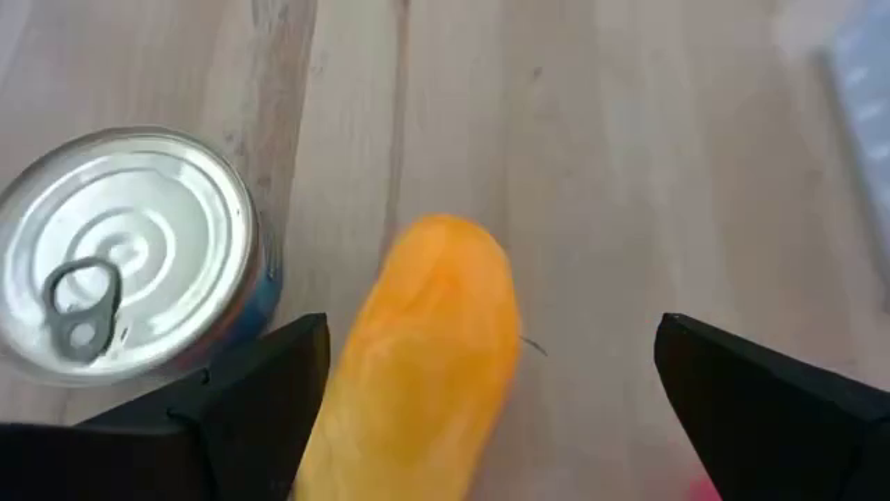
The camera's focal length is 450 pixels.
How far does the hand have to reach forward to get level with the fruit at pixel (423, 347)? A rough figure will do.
0.02 meters

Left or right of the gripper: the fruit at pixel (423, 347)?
Left

